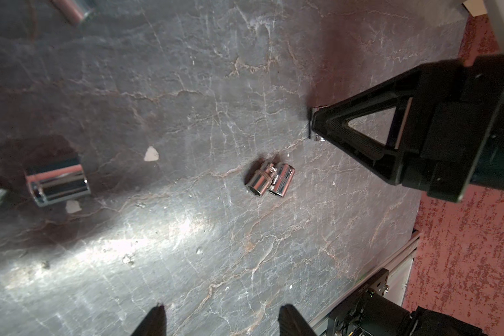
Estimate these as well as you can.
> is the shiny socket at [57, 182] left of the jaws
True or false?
True
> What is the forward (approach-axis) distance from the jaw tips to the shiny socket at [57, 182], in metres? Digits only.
0.023
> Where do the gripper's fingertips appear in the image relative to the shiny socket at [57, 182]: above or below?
Below
